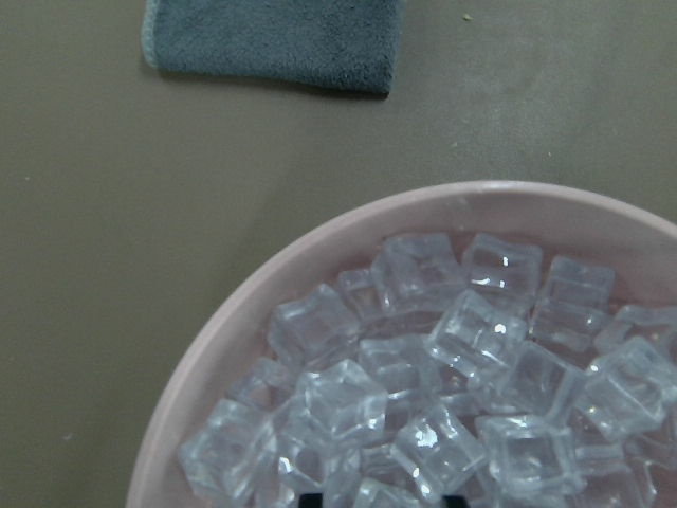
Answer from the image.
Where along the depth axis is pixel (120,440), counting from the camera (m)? Close to 0.223 metres.
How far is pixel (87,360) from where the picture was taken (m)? 0.229 metres.
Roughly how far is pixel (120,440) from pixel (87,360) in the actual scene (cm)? ~4.0 centimetres
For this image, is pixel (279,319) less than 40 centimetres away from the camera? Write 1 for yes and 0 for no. 1
